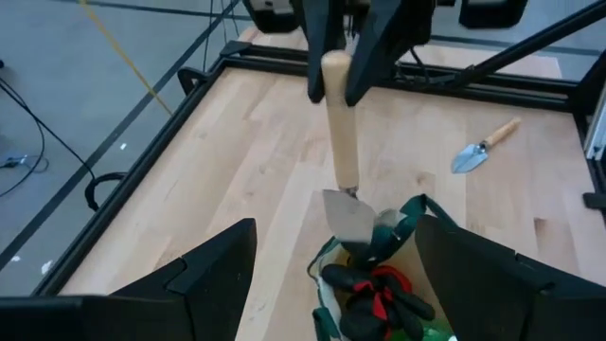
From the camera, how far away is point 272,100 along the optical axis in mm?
647

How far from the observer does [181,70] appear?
67.8cm

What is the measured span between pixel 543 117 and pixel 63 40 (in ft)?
11.282

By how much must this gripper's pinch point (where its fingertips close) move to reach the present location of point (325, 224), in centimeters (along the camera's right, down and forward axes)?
(2.0, 6.0, 35.7)

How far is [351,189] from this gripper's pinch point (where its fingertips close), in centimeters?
11.1

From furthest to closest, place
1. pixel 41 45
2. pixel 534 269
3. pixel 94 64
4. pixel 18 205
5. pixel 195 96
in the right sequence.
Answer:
1. pixel 41 45
2. pixel 94 64
3. pixel 18 205
4. pixel 195 96
5. pixel 534 269

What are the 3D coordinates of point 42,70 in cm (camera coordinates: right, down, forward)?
(-205.6, -80.0, 236.4)

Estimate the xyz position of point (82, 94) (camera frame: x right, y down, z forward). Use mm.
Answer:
(-1582, -560, 2152)

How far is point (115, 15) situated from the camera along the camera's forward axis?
9.387 feet

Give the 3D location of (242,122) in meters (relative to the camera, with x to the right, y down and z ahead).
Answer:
(-0.125, -0.101, 0.613)

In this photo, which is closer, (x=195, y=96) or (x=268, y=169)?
(x=268, y=169)

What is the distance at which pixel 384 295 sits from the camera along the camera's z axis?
0.279 meters

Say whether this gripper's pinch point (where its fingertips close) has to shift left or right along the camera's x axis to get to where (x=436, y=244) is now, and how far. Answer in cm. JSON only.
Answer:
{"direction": "right", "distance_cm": 3.0}

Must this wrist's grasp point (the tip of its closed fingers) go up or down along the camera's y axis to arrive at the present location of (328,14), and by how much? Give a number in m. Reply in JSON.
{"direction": "up", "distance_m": 0.112}

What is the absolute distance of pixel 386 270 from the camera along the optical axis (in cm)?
30.9

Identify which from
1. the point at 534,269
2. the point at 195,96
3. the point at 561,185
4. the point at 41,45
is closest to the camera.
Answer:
the point at 534,269

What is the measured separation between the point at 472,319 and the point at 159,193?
1.748 feet

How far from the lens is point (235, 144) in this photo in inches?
22.86

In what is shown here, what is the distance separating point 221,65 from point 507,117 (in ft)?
2.018

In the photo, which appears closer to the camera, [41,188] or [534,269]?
[534,269]

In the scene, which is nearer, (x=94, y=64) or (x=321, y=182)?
(x=321, y=182)

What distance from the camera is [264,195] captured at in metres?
0.507

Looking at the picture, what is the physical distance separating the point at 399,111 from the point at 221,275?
58.7 centimetres

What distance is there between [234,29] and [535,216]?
267.4 centimetres

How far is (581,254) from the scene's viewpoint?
41.4cm

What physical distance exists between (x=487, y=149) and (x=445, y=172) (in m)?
0.092

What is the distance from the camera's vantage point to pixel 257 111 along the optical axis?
63.2 cm
